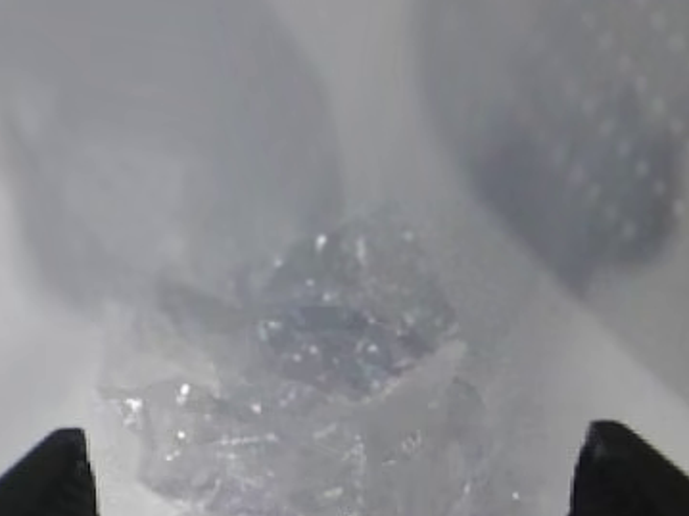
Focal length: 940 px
The camera is separated from the surface at x=465, y=367 by 173 millimeters.
The segment joining the surface at x=438, y=463 and the surface at x=321, y=183 has a length of 57 millimeters.
From the viewpoint of this photo, the surface at x=321, y=183 is 165 millimeters away.
Seen from the camera, the surface at x=499, y=162 lies at a depth of 167 millimeters.
The distance between the lens and the surface at x=156, y=179 is 163 millimeters.
